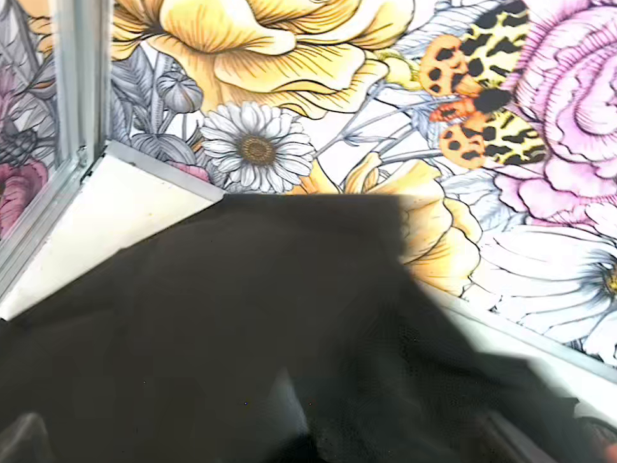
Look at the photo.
Operator: So which is further, the point at (21,94) or the point at (108,118)?
Robot: The point at (108,118)
Operator: Estimate the camera's range to the point at (53,151). Give it in cm.
Robot: 44.4 cm
Operator: So how much further back is the point at (588,280) than the point at (155,215), then, in cm?
Robot: 7.9 cm
Operator: Say the depth of the point at (298,148). Give it in cm.
Robot: 46.0 cm
Operator: Distance of the point at (614,428) from the lens, in cm?
Robot: 50.4 cm
